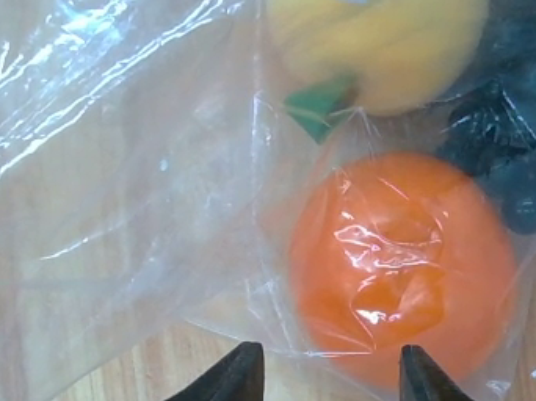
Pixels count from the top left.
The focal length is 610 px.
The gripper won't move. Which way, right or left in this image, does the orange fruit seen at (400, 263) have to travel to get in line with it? Left.
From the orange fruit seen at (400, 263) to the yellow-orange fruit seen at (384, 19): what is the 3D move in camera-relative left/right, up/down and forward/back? 0.2 in to the left / 3.1 in up / 0.0 in back.
